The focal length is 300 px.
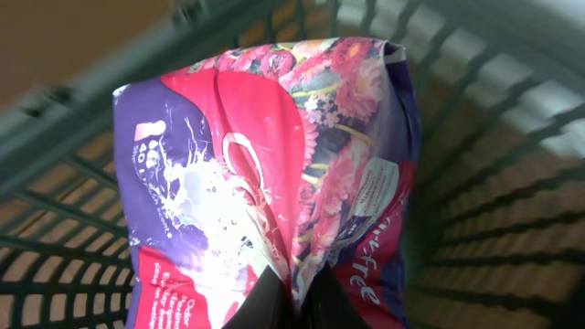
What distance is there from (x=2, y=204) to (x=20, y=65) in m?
0.191

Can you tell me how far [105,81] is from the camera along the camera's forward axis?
0.189m

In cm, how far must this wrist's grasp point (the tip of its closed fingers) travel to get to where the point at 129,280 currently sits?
32.9

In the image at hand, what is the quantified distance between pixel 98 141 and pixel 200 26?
111 millimetres

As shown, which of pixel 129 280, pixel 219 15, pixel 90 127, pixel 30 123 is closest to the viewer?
pixel 30 123

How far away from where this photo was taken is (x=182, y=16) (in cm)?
20.9

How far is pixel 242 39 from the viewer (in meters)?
0.252

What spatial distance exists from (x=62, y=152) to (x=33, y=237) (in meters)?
0.079

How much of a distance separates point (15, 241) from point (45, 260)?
0.036 m

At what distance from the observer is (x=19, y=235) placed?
21.2 cm

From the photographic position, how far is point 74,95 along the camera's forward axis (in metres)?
0.181

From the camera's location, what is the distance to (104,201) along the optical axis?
0.819ft

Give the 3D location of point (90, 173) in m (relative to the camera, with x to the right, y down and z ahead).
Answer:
(-0.155, 0.007, 0.223)

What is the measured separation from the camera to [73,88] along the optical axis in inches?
7.02

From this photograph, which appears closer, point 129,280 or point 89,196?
point 89,196

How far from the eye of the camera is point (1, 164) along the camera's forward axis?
0.176 m

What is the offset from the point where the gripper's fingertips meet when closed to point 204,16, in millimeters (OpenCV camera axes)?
(-66, -142, 122)

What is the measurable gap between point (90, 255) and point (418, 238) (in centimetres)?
36.3

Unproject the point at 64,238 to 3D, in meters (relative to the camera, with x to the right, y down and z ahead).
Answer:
(-0.191, 0.062, 0.243)

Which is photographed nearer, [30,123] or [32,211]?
[30,123]

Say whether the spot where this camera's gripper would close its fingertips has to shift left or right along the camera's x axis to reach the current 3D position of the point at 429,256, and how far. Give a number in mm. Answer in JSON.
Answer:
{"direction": "right", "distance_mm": 164}

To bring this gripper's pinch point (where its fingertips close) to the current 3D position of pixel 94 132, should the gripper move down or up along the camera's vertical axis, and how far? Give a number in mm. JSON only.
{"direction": "up", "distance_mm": 56}

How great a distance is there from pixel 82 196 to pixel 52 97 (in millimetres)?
89

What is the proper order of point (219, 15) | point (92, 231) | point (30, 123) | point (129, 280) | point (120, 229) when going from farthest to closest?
point (129, 280) → point (120, 229) → point (92, 231) → point (219, 15) → point (30, 123)

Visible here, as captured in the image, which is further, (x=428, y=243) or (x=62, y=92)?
(x=428, y=243)

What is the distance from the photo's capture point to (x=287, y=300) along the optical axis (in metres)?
0.072

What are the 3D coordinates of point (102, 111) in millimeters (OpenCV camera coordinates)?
(-130, -36, 199)
